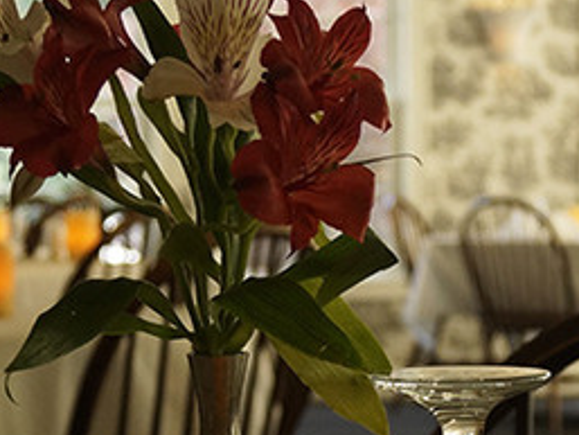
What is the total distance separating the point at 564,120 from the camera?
8698 millimetres

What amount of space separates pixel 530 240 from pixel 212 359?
572 centimetres

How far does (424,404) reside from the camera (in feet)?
2.52

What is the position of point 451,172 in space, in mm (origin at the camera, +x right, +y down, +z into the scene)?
(740, -207, 8608)

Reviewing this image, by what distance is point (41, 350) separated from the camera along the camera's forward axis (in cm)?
76

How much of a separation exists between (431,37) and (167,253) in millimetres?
7966

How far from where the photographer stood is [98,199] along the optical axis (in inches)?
268

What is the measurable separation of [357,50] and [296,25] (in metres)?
0.04

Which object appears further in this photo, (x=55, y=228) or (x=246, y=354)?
(x=55, y=228)

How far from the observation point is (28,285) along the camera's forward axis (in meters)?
4.63

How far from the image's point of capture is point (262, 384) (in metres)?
3.49

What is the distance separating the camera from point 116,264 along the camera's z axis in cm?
378

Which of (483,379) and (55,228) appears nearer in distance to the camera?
(483,379)

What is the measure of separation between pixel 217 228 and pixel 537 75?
8.05m

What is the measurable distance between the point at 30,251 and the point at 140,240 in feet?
1.97

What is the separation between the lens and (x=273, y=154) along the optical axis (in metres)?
0.74

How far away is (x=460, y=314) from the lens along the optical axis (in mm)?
6838

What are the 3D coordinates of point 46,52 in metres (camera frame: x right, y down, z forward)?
(-0.09, -0.06, 0.76)

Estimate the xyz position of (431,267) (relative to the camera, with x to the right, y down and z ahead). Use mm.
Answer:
(506, 177, 6727)

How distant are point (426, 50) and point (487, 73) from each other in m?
0.30
